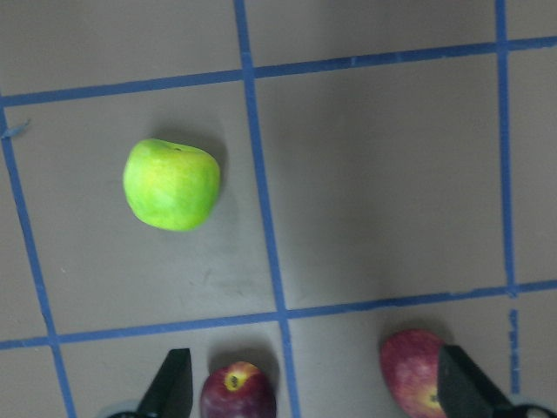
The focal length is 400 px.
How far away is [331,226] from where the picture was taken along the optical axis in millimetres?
404

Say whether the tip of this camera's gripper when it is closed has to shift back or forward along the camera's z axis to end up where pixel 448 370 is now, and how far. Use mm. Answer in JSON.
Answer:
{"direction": "back", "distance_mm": 25}

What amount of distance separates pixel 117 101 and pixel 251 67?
0.423ft

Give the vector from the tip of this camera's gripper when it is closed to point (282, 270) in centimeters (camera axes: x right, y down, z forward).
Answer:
(-1.1, 0.3, 25.1)

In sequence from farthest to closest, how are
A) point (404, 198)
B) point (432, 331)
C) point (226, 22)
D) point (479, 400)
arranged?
1. point (432, 331)
2. point (404, 198)
3. point (226, 22)
4. point (479, 400)

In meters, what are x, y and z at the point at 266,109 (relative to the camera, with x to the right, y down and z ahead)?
(-0.013, -0.096, 0.383)

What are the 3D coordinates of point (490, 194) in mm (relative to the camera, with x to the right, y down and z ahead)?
(208, -16, 401)

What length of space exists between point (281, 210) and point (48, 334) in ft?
0.90

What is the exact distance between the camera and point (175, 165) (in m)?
0.33

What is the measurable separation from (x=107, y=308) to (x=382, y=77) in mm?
356

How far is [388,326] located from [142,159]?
11.61 inches

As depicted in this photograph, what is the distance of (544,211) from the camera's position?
405 millimetres

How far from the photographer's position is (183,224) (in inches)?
13.24

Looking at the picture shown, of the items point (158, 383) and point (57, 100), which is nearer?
point (158, 383)

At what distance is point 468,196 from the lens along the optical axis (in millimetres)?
401

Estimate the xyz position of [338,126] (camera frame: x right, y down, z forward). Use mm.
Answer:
(55, -80, 387)

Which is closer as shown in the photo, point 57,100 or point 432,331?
point 57,100

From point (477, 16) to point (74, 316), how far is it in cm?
49.0

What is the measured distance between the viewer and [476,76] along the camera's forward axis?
1.249 feet

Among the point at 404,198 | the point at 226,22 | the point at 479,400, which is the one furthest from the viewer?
the point at 404,198

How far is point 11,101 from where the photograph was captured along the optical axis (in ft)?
1.23

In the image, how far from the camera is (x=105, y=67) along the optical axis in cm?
37.3

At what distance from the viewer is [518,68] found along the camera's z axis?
1.246ft

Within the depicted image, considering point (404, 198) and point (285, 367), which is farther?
point (285, 367)

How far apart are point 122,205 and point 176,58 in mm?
149

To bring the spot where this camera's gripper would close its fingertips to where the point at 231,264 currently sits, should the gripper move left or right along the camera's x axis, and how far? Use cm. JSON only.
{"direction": "left", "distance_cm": 6.3}

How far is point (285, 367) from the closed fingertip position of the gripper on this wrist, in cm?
29.2
